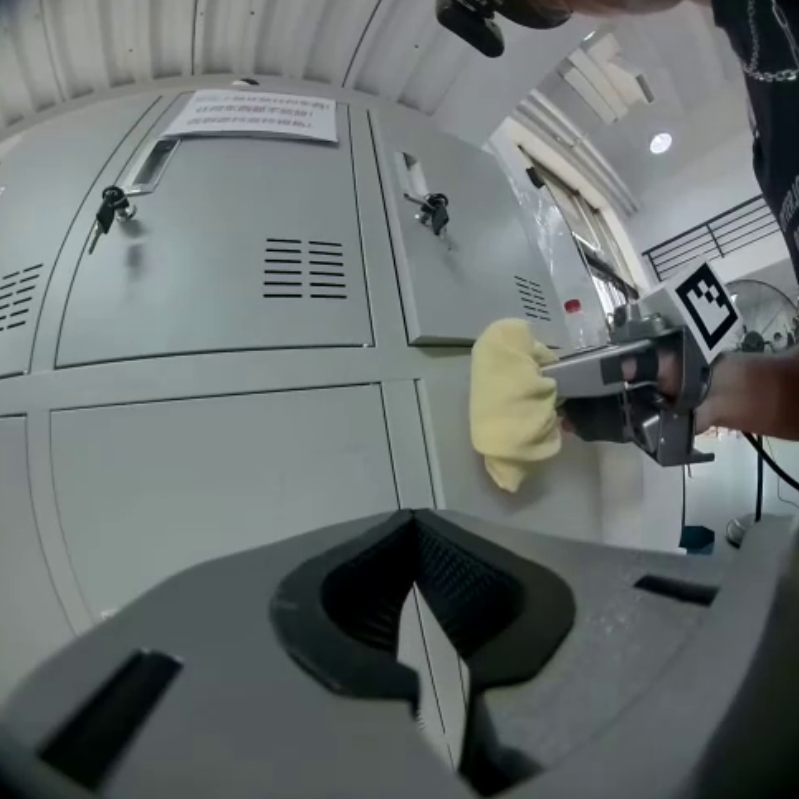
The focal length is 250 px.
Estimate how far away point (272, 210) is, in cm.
18.5
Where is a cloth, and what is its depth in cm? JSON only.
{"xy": [513, 401], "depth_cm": 16.2}
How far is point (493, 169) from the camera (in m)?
0.378
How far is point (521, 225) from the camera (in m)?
0.362
